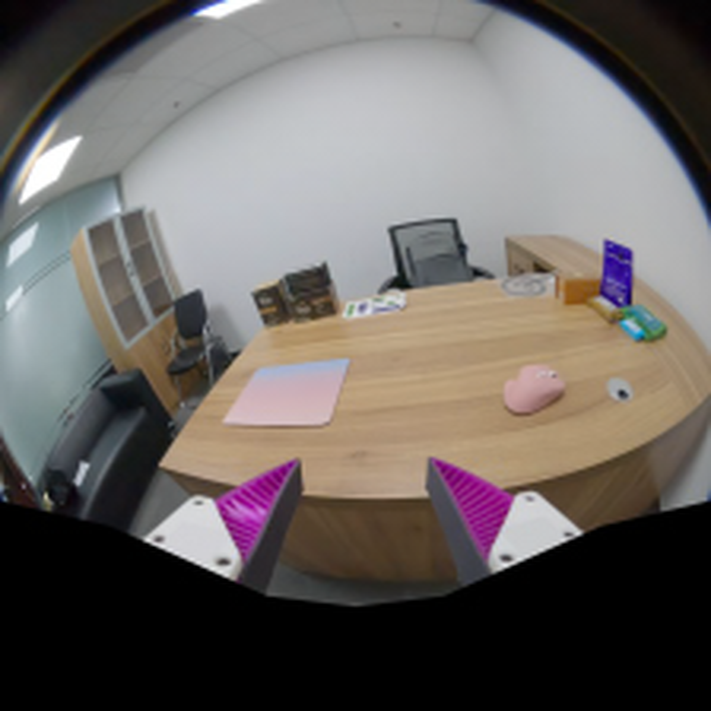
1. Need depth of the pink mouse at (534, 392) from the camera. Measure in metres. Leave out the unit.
0.367
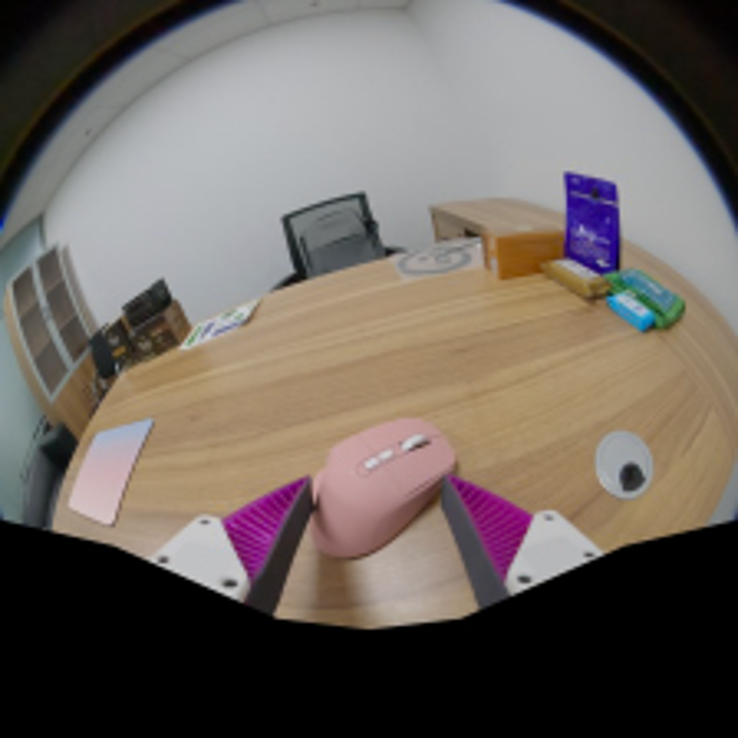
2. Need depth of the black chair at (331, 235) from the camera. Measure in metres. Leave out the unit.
1.141
